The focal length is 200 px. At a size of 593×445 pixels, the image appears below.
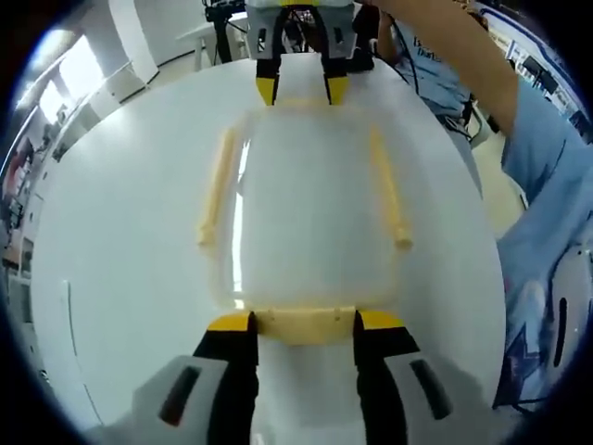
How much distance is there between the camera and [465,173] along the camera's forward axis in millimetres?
163

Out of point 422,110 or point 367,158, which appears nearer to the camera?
point 367,158

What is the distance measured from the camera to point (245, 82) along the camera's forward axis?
0.23 metres

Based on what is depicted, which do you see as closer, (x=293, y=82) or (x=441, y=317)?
(x=441, y=317)

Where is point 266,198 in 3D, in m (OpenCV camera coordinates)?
(-0.028, -0.018, 0.151)

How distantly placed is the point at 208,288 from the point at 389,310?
129mm

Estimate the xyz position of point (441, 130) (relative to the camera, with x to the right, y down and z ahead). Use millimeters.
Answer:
(186, -122, 190)

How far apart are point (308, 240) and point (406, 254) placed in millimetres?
75

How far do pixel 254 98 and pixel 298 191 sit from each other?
155 millimetres

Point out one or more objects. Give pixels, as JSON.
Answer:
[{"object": "round white table", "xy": [120, 241]}]

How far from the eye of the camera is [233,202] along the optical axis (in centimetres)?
15.0

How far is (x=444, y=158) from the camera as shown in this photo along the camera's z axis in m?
0.17

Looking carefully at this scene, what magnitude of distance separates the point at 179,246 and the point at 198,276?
0.107ft

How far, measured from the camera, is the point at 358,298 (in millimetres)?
121

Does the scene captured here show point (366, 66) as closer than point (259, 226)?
No

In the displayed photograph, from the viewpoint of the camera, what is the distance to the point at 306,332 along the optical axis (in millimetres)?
101

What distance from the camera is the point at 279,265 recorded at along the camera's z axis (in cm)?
13.1

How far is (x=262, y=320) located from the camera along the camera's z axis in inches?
3.99
